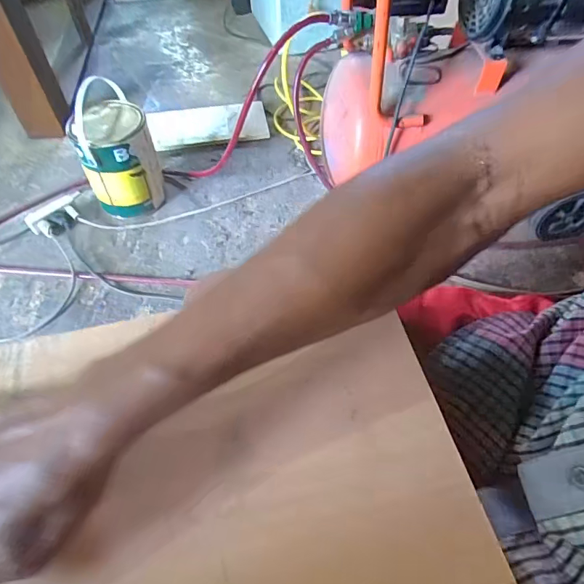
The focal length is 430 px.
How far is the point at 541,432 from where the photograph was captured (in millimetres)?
302

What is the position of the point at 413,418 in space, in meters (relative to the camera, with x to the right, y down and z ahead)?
(0.073, 0.076, 0.261)

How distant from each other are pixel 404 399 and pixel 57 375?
0.728 feet

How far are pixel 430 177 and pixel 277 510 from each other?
18.7cm

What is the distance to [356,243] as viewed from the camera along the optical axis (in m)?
0.20

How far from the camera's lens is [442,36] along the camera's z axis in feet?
2.89

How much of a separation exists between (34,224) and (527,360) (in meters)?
1.04

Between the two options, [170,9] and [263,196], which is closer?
[263,196]

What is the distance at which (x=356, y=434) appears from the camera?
25.5 centimetres

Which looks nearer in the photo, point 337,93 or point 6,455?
point 6,455

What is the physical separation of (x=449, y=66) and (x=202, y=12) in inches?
48.30

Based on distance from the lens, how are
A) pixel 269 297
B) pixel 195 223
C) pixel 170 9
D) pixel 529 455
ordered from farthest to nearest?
pixel 170 9, pixel 195 223, pixel 529 455, pixel 269 297

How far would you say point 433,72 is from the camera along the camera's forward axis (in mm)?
784

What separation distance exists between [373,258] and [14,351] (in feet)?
0.80

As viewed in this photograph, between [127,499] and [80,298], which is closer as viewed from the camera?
[127,499]

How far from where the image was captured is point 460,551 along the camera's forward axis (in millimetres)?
223

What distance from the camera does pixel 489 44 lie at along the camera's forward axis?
0.74 meters

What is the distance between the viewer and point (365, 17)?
77.3 centimetres

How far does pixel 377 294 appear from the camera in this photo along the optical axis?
0.21 meters

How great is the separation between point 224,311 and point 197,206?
90.9cm

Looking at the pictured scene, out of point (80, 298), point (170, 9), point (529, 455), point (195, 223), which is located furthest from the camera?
point (170, 9)

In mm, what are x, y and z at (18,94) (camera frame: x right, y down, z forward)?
(-700, -507, 1108)

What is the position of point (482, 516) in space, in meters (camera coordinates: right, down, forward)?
(0.101, 0.119, 0.230)
